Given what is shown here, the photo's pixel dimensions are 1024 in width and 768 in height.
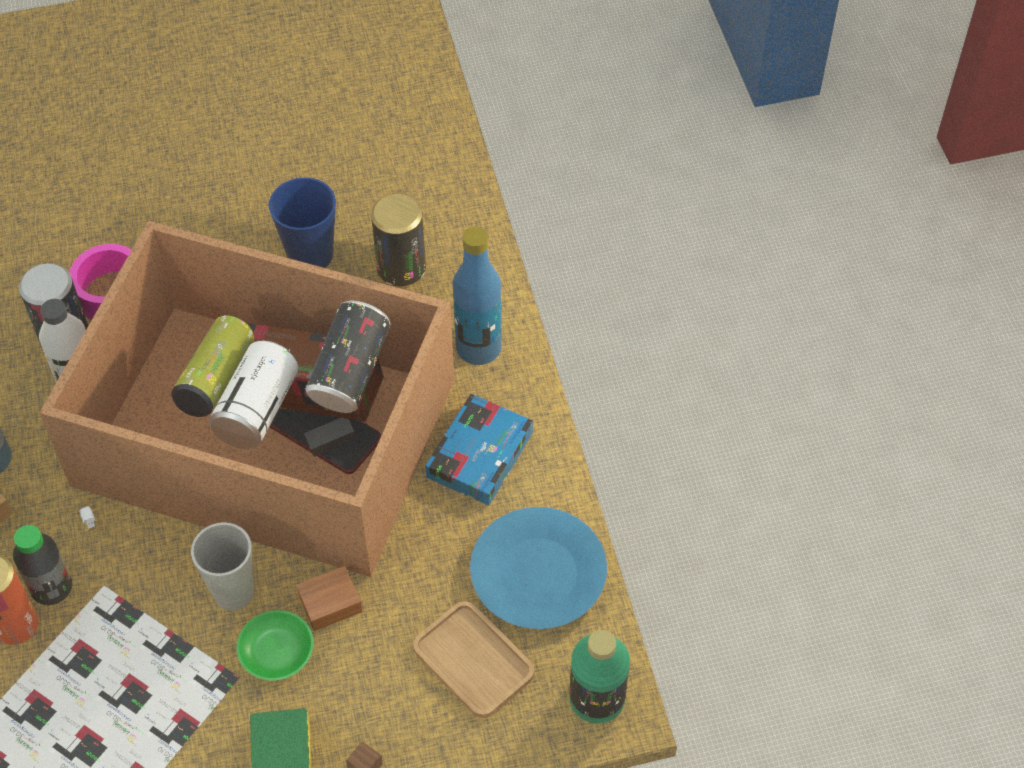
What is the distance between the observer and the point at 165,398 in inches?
89.91

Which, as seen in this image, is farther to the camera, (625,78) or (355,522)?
(625,78)

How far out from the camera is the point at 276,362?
212.8 cm

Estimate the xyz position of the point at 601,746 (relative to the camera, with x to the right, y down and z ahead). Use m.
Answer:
(0.102, 0.411, 2.026)

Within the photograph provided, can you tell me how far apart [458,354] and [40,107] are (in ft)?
2.44

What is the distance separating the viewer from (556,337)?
3496 millimetres

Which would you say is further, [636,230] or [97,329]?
[636,230]

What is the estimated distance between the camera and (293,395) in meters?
2.22

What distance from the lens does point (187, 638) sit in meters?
2.10

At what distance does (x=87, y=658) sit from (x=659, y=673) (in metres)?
1.28

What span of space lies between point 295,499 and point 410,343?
29.8 cm

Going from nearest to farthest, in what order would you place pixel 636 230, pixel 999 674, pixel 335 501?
1. pixel 335 501
2. pixel 999 674
3. pixel 636 230

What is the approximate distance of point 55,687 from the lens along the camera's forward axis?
2.07m

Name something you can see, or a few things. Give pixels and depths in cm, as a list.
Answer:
- bottle (477, 302): 219.9 cm
- cup (222, 557): 211.0 cm

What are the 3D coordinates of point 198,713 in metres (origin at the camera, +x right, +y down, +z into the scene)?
(-0.360, 0.378, 2.049)

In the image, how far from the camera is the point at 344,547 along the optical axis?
6.896ft

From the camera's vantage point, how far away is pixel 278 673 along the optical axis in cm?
206.9

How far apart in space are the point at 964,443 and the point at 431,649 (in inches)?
62.80
